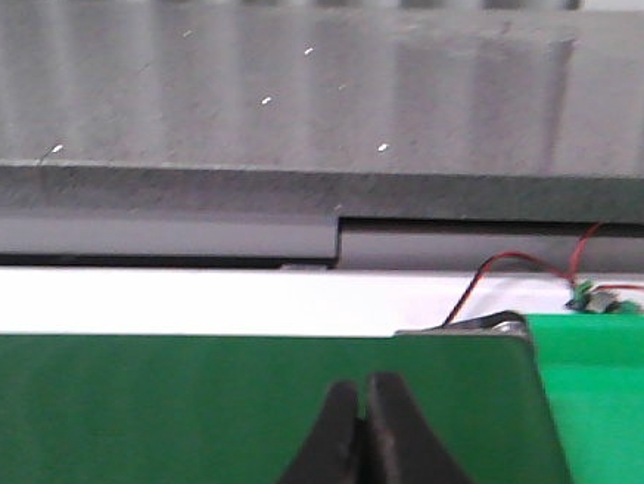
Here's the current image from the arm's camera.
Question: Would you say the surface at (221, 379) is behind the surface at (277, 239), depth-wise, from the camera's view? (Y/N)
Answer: N.

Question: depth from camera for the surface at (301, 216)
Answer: 48.0 centimeters.

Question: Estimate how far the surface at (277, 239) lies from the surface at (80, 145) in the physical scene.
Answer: 14.3 centimeters.

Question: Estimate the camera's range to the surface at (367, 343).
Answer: 32.4 centimeters.

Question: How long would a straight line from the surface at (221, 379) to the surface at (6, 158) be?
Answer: 25.1 centimeters.

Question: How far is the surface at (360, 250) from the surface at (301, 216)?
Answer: 4.7 centimeters.

